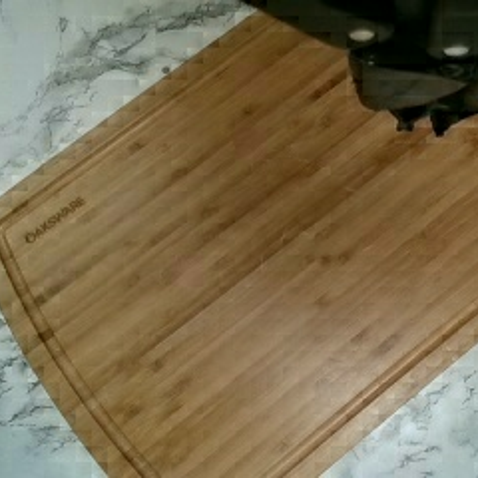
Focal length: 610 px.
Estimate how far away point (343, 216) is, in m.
0.439
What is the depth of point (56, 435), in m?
0.421
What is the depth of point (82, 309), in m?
0.435
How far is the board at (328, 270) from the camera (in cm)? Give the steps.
Actual span ≈ 29.4 cm
Opposite edges: (180, 69), (417, 391)
Apparent span = √((417 - 180)² + (391 - 69)²) = 400 px
Distance from the camera = focal length · actual span / apparent span = 610 · 29.4 / 400 = 44.8 cm
